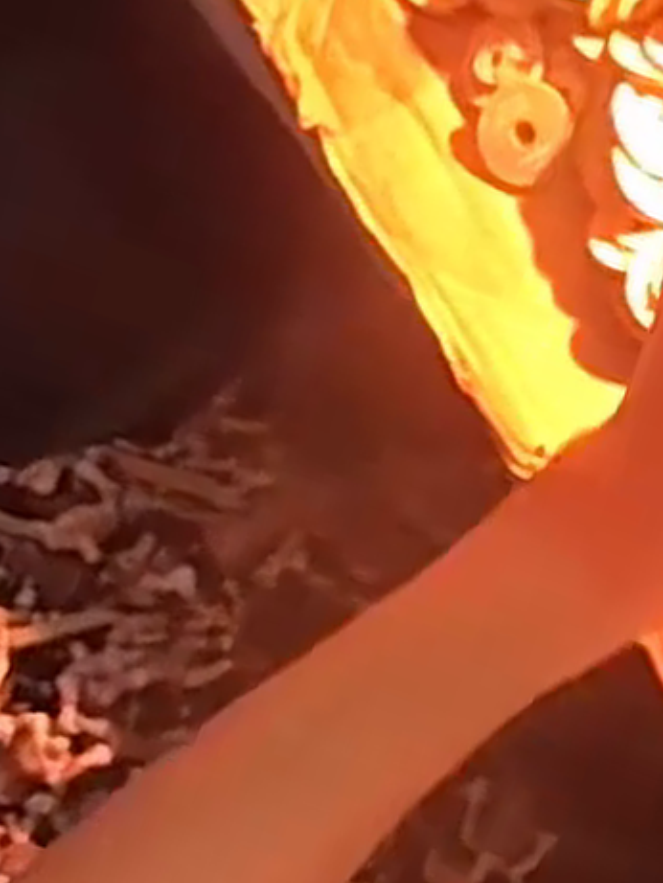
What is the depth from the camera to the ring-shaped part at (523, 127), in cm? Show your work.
Edges: (523, 79), (523, 189)
True size across the view ≈ 3.1 cm
Apparent size = 189 - 79 = 110 px
Focal length ≈ 1440 px
Distance = focal length · true size / apparent size = 1440 · 3.1 / 110 = 40.6 cm
